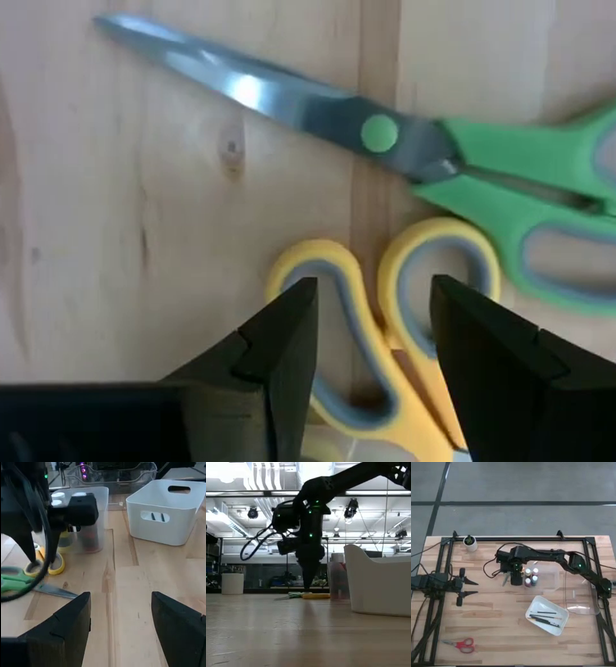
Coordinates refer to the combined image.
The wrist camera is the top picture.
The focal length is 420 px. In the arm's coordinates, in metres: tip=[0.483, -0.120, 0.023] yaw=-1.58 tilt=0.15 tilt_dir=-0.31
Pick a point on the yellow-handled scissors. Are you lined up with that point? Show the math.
Yellow-handled scissors: at (376, 336)
Going straight down, the gripper lands at: (374, 272)
Offset right in the image ≈ 0.001 m
Offset up in the image ≈ -0.021 m
Image right, in the arm's axes = (cos(yaw), sin(yaw)) = (cos(-1.58), sin(-1.58)) = (-0.009, -1.000)
Image up, in the arm's axes = (-sin(yaw), cos(yaw)) = (1.000, -0.009)
Move = offset right × image right + offset up × image up = 0.001 × (-0.009, -1.000) + (-0.021) × (1.000, -0.009) = (-0.021, -0.001) m
New position = tip + move = (0.483, -0.120) + (-0.021, -0.001) = (0.462, -0.121) m
Distance to move = √((-0.021)² + (-0.001)²) = 0.021 m
Lined up (within 0.02 m)? 0.021 ≥ 0.02, so no
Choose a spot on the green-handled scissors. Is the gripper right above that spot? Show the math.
Green-handled scissors: at (498, 167)
Going straight down, the gripper lands at: (374, 272)
Offset right in the image ≈ 0.035 m
Offset up in the image ≈ 0.033 m
Image right, in the arm's axes = (cos(yaw), sin(yaw)) = (cos(-1.58), sin(-1.58)) = (-0.009, -1.000)
Image up, in the arm's axes = (-sin(yaw), cos(yaw)) = (1.000, -0.009)
Move = offset right × image right + offset up × image up = 0.035 × (-0.009, -1.000) + 0.033 × (1.000, -0.009) = (0.033, -0.035) m
New position = tip + move = (0.483, -0.120) + (0.033, -0.035) = (0.516, -0.155) m
Distance to move = √(0.033² + (-0.035)²) = 0.048 m
Lined up (within 0.02 m)? 0.048 ≥ 0.02, so no
